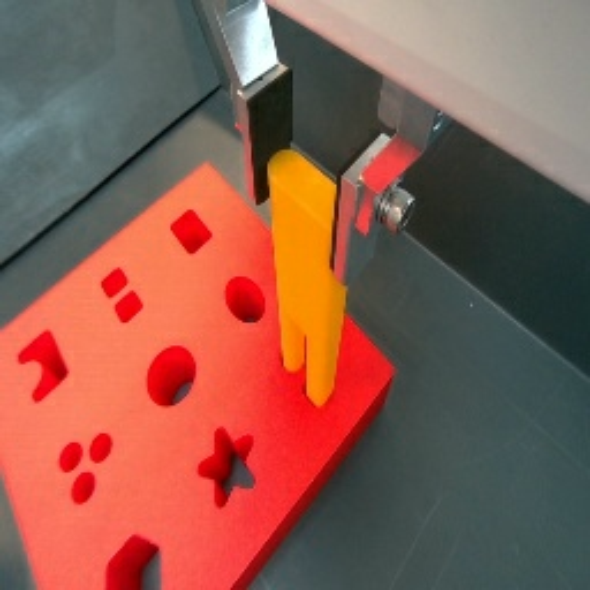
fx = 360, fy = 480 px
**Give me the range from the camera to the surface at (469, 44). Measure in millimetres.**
63 mm

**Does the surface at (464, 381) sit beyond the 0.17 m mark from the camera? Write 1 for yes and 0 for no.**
1

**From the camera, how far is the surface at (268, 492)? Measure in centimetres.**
22.6 cm

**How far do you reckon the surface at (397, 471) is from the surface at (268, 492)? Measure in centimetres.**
10.7 cm

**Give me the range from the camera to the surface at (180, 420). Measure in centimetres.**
24.7 cm

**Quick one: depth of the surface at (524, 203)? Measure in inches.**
10.6 in

